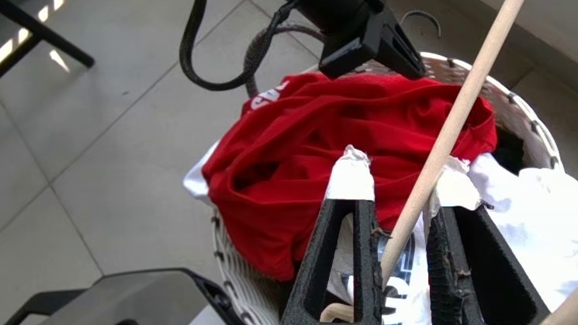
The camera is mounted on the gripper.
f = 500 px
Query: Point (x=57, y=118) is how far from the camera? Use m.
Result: 1.288
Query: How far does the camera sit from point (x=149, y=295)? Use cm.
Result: 67.6
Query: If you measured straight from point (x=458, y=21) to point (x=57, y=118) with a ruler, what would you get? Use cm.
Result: 95.0
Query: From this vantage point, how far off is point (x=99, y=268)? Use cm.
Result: 106.7
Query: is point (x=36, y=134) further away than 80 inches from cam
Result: no
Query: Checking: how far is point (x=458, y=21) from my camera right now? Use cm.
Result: 94.1
